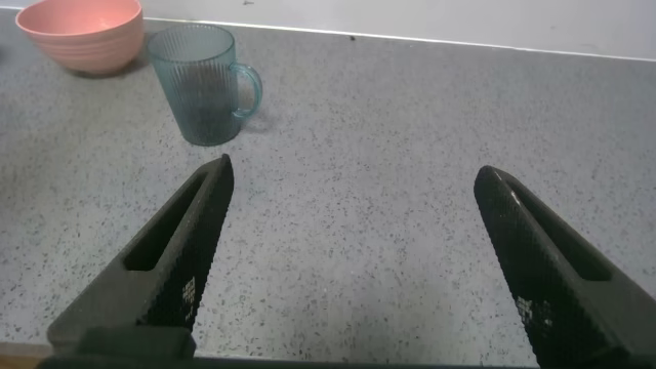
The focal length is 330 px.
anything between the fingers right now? No, the gripper is empty
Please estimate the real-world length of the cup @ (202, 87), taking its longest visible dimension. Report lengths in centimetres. 13cm.
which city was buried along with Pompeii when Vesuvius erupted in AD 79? Herculaneum was also buried by that eruption.
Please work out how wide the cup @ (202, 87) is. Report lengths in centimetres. 9cm.
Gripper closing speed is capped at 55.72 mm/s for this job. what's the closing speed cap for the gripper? The gripper closing speed is capped at 55.72 mm/s.
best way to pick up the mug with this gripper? Gently, by the handle or rim
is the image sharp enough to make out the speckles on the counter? Yes, the speckles are visible, though the picture is a little soft overall.
